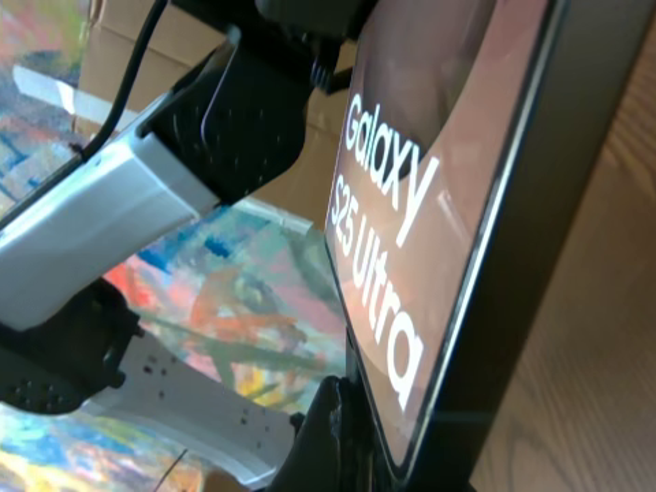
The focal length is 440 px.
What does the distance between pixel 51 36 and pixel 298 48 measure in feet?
2.693

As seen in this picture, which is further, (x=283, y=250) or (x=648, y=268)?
(x=283, y=250)

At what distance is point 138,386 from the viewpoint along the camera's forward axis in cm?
33.9

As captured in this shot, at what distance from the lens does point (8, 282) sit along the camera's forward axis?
0.829ft

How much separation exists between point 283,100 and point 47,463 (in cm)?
178.5

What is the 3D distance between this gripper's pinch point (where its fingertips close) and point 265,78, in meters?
0.137

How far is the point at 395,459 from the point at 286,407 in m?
1.374

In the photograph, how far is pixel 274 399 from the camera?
1.333m

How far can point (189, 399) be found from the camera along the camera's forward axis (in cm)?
36.9

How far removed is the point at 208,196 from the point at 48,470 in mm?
1769

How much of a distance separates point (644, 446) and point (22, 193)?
112.0cm

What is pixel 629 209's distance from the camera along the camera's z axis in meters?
0.356

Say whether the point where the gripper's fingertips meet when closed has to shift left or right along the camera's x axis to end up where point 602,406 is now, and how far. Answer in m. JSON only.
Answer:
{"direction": "right", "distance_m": 0.200}

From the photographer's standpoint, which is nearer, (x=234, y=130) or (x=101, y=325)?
(x=234, y=130)

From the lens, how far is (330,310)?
1146 mm

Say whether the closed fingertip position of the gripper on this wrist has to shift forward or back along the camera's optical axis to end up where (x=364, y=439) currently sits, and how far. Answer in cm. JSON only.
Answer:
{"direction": "back", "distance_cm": 2.6}

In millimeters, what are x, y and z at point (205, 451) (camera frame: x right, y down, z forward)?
(-106, 179, 391)

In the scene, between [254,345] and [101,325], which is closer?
[101,325]

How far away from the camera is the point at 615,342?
1.072 feet

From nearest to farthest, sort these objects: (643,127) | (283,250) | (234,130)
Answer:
(234,130), (643,127), (283,250)

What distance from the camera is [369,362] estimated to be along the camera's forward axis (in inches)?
3.28

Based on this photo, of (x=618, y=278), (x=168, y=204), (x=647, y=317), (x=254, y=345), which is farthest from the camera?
(x=254, y=345)

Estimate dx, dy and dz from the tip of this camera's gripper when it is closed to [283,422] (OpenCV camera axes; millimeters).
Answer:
(-47, 140, 344)

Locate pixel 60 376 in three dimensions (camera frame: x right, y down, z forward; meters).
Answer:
(-0.173, 0.085, 0.295)

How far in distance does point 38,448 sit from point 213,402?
4.764ft

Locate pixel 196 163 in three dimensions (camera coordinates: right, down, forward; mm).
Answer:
(-57, -36, 194)

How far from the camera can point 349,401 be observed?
7.9 cm
